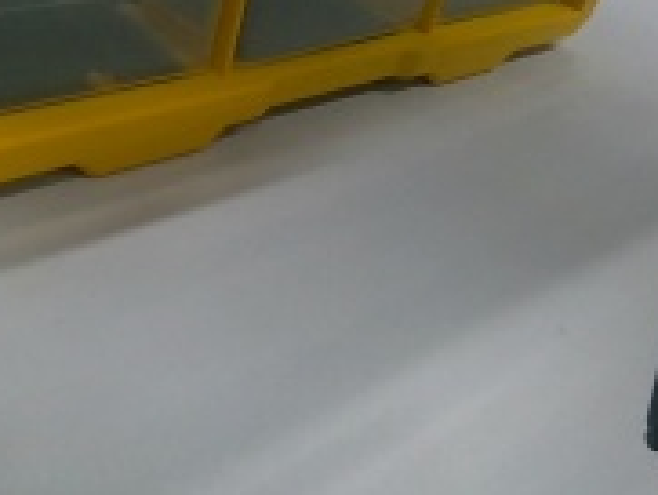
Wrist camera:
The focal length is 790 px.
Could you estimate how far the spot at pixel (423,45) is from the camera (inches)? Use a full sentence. The spot at pixel (423,45) has a depth from the camera of 14.4 inches.
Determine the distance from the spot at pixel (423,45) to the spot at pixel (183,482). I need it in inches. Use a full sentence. The estimated distance from the spot at pixel (183,482) to the spot at pixel (423,45) is 9.6 inches.
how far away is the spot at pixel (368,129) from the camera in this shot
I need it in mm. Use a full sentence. Along the camera's viewing axis, the spot at pixel (368,129) is 341 millimeters out.
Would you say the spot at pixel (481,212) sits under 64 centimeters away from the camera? yes
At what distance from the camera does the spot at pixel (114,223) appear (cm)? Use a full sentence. Measured from the camera, the spot at pixel (114,223) is 25.0 centimeters away.
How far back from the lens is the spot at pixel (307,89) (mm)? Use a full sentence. The distance from the camera to the spot at pixel (307,89) is 325 millimeters.
